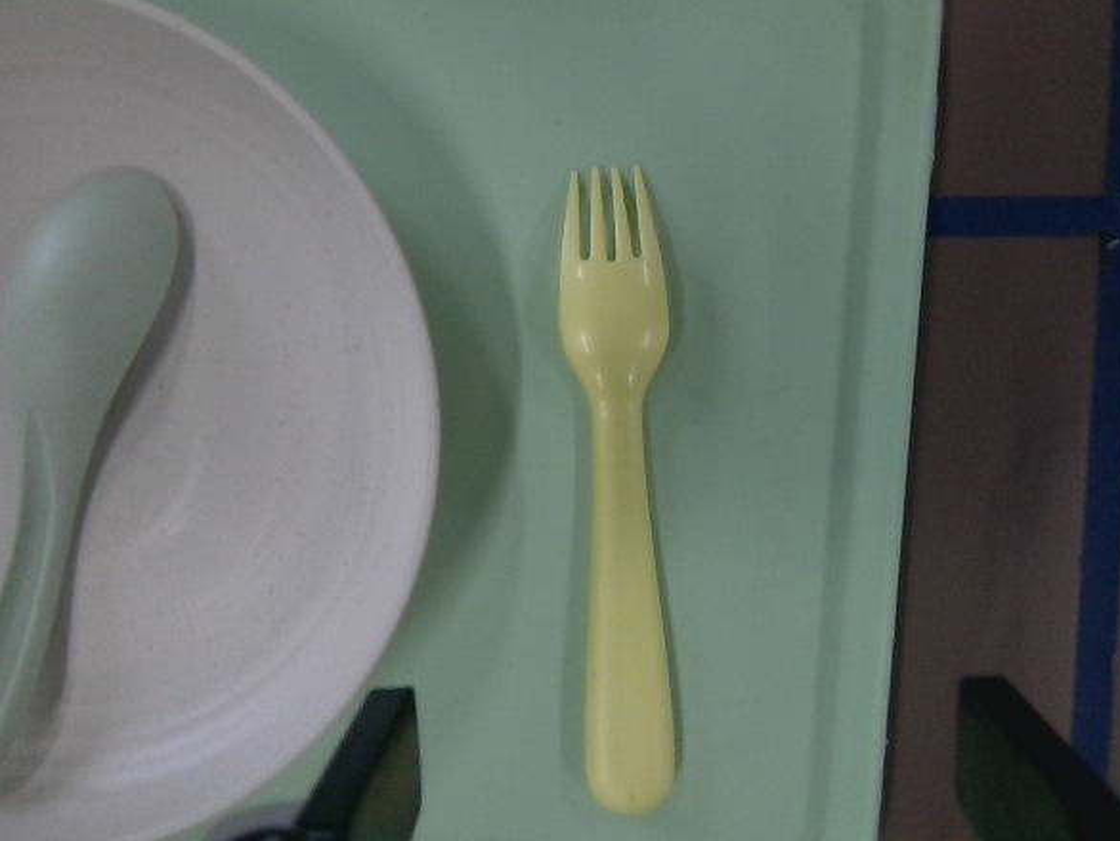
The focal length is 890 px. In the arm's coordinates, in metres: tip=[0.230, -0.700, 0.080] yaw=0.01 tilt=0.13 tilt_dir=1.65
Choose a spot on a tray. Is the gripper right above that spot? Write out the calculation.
Tray: at (478, 62)
Spot straight below the gripper: (667, 614)
Error right in the picture ≈ -0.046 m
Error up in the picture ≈ 0.143 m
Picture right, in the arm's axes = (cos(yaw), sin(yaw)) = (cos(0.01), sin(0.01)) = (1.000, 0.010)
Picture up, in the arm's axes = (-sin(yaw), cos(yaw)) = (-0.010, 1.000)
Move = error right · picture right + error up · picture up = -0.046 · (1.000, 0.010) + 0.143 · (-0.010, 1.000) = (-0.047, 0.143) m
Goal = tip + move = (0.230, -0.700) + (-0.047, 0.143) = (0.183, -0.557) m
Distance to move = √((-0.047)² + 0.143²) = 0.151 m
Lined up (within 0.02 m)? 0.151 ≥ 0.02, so no
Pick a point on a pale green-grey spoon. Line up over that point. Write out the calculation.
Pale green-grey spoon: at (90, 281)
Spot straight below the gripper: (667, 614)
Error right in the picture ≈ -0.148 m
Error up in the picture ≈ 0.089 m
Picture right, in the arm's axes = (cos(yaw), sin(yaw)) = (cos(0.01), sin(0.01)) = (1.000, 0.010)
Picture up, in the arm's axes = (-sin(yaw), cos(yaw)) = (-0.010, 1.000)
Move = error right · picture right + error up · picture up = -0.148 · (1.000, 0.010) + 0.089 · (-0.010, 1.000) = (-0.149, 0.088) m
Goal = tip + move = (0.230, -0.700) + (-0.149, 0.088) = (0.081, -0.612) m
Distance to move = √((-0.149)² + 0.088²) = 0.173 m
Lined up before the move (within 0.02 m)? 0.173 ≥ 0.02, so no
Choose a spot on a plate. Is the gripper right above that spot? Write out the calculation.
Plate: at (257, 524)
Spot straight below the gripper: (667, 614)
Error right in the picture ≈ -0.109 m
Error up in the picture ≈ 0.025 m
Picture right, in the arm's axes = (cos(yaw), sin(yaw)) = (cos(0.01), sin(0.01)) = (1.000, 0.010)
Picture up, in the arm's axes = (-sin(yaw), cos(yaw)) = (-0.010, 1.000)
Move = error right · picture right + error up · picture up = -0.109 · (1.000, 0.010) + 0.025 · (-0.010, 1.000) = (-0.109, 0.024) m
Goal = tip + move = (0.230, -0.700) + (-0.109, 0.024) = (0.121, -0.676) m
Distance to move = √((-0.109)² + 0.024²) = 0.112 m
Lined up (within 0.02 m)? 0.112 ≥ 0.02, so no
